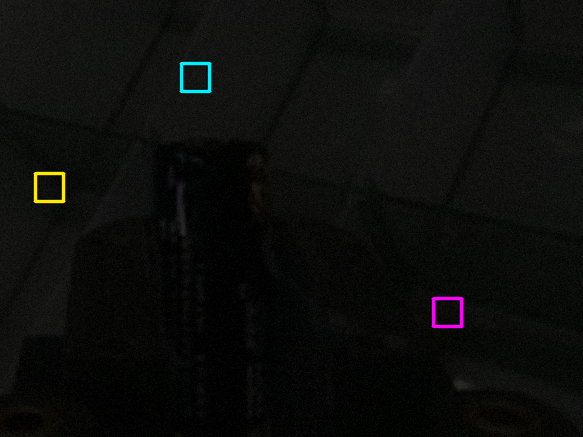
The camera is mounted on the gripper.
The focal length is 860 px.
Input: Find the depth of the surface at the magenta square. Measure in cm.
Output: Roughly 18.0 centimeters from the viewpoint.
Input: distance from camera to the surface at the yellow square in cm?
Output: The surface at the yellow square sits about 21.9 centimeters away.
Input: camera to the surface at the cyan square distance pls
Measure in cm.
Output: 18.4 centimeters or so.
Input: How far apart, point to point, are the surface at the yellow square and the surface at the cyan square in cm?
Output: Looks like 5.9 centimeters.
